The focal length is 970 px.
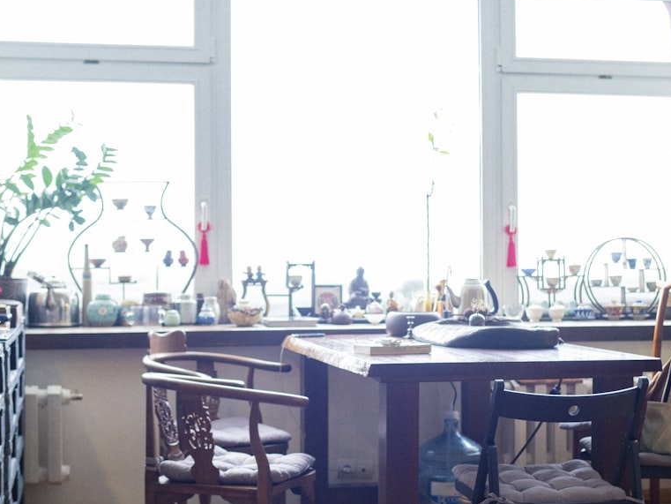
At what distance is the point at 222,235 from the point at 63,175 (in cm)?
82

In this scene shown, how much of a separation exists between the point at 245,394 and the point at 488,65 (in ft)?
9.08

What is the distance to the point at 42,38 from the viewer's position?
4.68 meters

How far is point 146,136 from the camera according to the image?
4.76 m

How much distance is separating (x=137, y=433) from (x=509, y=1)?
2.87 m

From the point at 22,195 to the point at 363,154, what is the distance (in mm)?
1673

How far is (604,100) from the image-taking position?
5208mm

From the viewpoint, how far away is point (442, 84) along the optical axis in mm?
5055

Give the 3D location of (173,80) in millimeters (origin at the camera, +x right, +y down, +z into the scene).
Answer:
(-795, -838, 4754)

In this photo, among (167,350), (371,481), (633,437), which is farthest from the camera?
(371,481)

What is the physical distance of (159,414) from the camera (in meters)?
3.11

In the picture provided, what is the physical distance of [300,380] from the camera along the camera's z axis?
4.44m

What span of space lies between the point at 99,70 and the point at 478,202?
6.63 feet

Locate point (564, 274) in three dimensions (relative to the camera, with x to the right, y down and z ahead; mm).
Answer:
(1205, 116, 5092)

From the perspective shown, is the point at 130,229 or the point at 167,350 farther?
the point at 130,229

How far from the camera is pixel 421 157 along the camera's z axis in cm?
498

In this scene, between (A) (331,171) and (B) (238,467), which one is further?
(A) (331,171)

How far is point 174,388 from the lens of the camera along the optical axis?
291 cm

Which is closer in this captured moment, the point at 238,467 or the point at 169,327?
the point at 238,467

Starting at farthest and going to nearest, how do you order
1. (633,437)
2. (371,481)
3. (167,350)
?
(371,481) → (167,350) → (633,437)

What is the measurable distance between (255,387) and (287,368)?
0.60 m

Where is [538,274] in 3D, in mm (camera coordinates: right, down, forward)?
(1062, 120, 5074)

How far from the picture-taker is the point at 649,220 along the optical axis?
5.21 meters
